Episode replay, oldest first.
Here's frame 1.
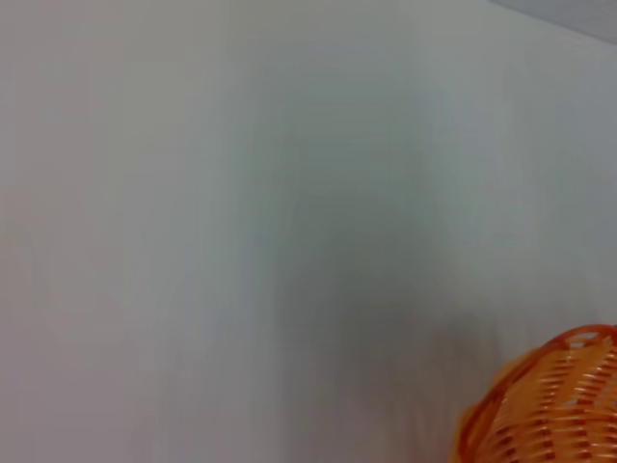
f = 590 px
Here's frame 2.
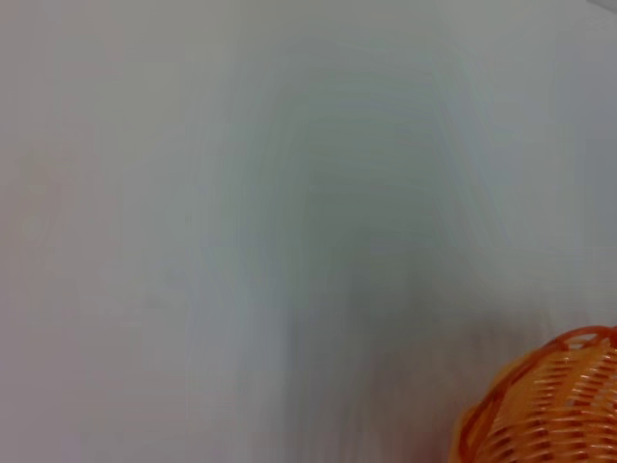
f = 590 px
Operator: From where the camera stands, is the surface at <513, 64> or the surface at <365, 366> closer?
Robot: The surface at <365, 366>, I think.
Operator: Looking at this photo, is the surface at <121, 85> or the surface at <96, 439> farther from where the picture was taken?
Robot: The surface at <121, 85>, by depth.
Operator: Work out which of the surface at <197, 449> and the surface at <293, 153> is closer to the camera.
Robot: The surface at <197, 449>, by the look of it.
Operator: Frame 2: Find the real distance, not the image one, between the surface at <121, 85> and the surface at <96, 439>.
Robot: 116 mm or so.
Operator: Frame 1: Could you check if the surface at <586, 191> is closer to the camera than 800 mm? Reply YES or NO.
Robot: YES
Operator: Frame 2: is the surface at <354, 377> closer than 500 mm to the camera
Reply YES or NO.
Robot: YES
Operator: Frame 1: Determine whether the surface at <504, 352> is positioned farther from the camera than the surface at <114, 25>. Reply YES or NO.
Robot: YES
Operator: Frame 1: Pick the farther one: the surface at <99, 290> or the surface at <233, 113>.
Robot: I think the surface at <233, 113>.
